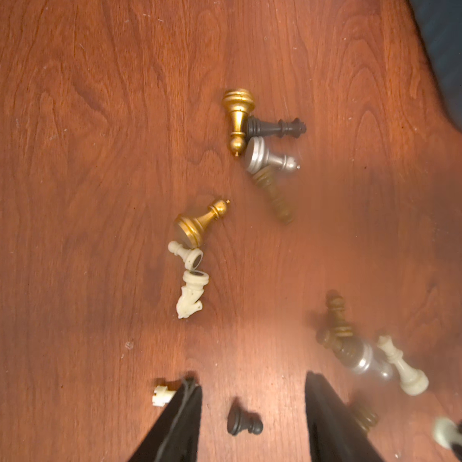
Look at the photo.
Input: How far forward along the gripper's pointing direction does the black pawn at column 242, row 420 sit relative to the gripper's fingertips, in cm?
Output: about 4.0 centimetres
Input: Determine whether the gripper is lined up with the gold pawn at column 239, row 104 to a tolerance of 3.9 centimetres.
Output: nope
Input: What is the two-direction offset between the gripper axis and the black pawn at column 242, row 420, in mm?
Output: left: 10 millimetres and down: 97 millimetres
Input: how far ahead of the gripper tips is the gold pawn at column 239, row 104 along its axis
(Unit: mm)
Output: about 149 millimetres
